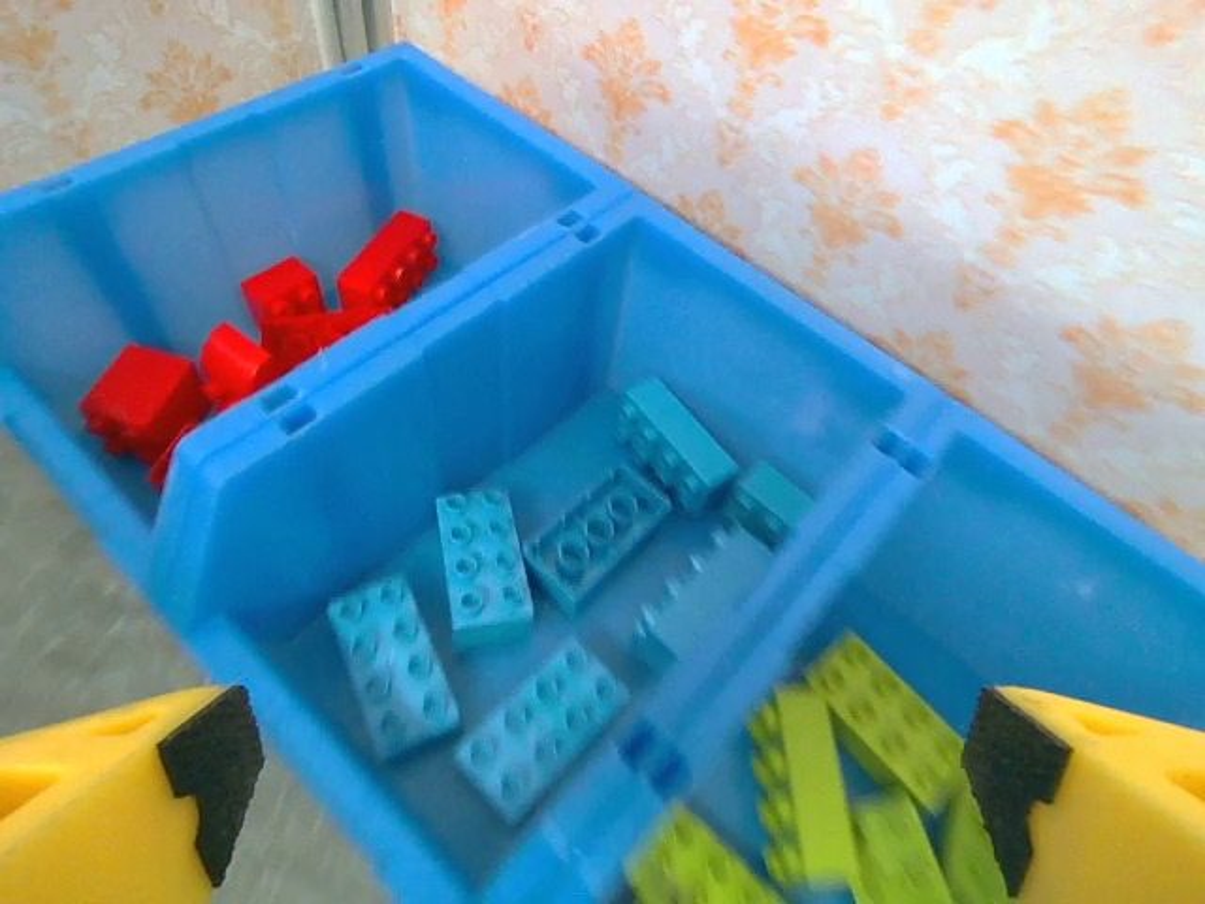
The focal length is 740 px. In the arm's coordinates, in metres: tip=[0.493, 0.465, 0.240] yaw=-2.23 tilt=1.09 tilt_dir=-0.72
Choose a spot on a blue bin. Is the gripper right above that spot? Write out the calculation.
Blue bin: pixel (754, 339)
Spot straight below the gripper: (565, 843)
Gap right in the picture ≈ 0.073 m
Gap up in the picture ≈ 0.187 m
Picture right, in the arm's axes = (cos(yaw), sin(yaw)) = (cos(-2.23), sin(-2.23)) = (-0.612, -0.790)
Picture up, in the arm's axes = (-sin(yaw), cos(yaw)) = (0.790, -0.612)
Move = gap right × picture right + gap up × picture up = 0.073 × (-0.612, -0.790) + 0.187 × (0.790, -0.612) = (0.103, -0.172) m
Target = tip + move = (0.493, 0.465) + (0.103, -0.172) = (0.596, 0.293) m
Distance to move = √(0.103² + (-0.172)²) = 0.200 m
Lined up (within 0.02 m)? 0.200 ≥ 0.02, so no
